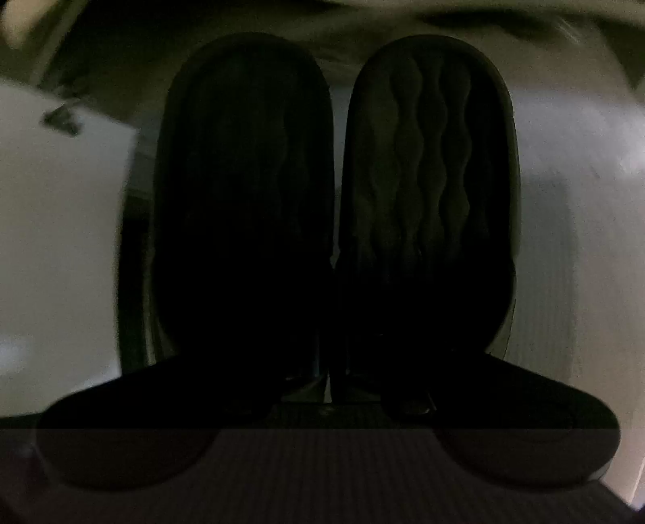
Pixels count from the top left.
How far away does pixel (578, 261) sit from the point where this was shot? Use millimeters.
256 mm, roughly.
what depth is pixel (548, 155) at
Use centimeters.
About 27.7 cm.
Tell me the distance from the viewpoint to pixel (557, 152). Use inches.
About 10.7 in from the camera.
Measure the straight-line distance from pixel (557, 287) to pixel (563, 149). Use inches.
The distance is about 6.6 in.
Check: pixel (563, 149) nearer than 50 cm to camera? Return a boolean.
true
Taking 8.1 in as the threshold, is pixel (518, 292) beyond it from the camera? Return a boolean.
true
